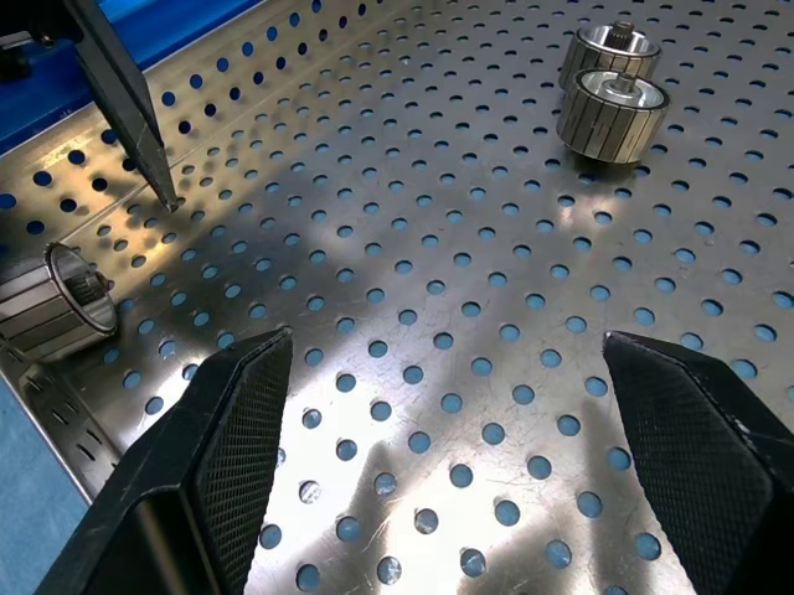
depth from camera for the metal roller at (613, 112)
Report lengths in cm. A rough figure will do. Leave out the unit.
17
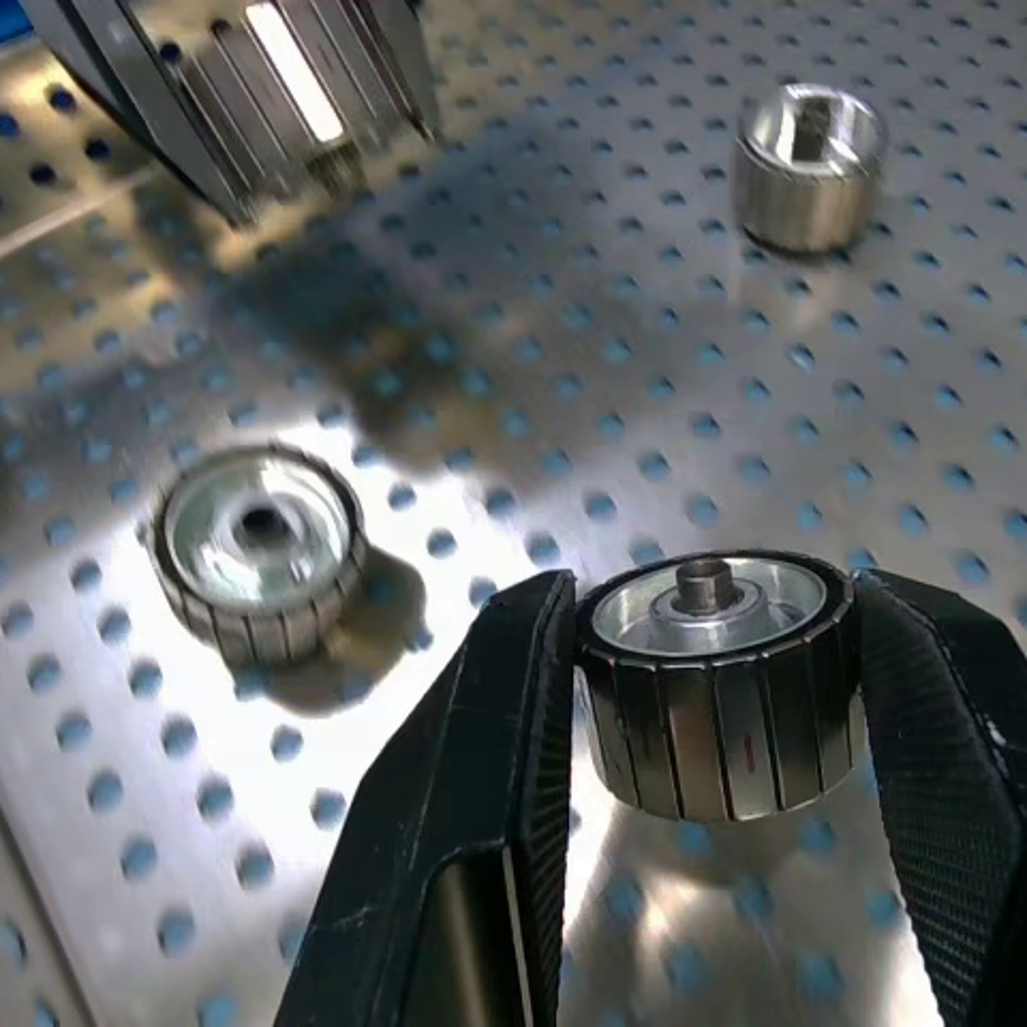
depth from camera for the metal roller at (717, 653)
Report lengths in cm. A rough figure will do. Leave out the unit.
9
